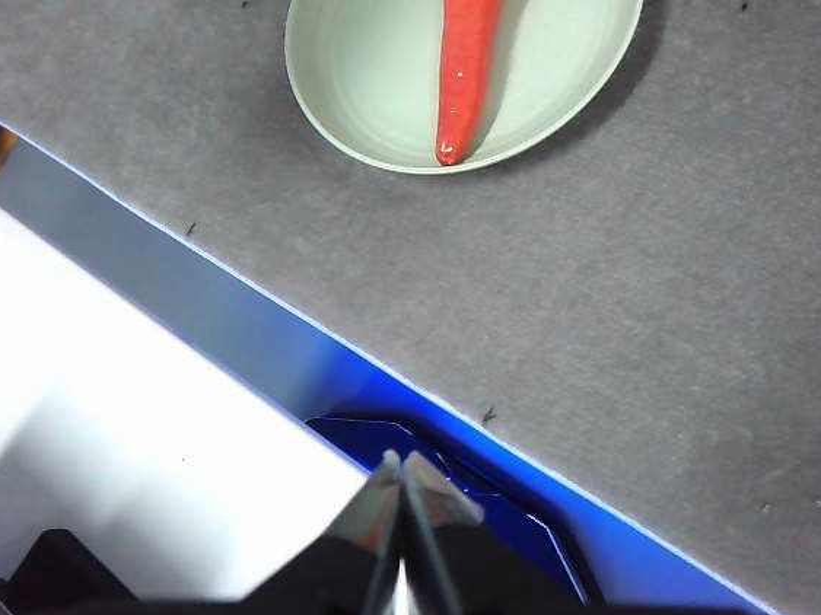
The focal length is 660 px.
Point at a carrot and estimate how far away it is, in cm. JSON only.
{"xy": [461, 88], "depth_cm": 34.9}
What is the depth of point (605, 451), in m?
0.311
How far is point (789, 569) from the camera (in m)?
0.280
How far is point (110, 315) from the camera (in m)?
0.413
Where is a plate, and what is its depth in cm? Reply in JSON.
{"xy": [360, 57], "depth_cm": 39.8}
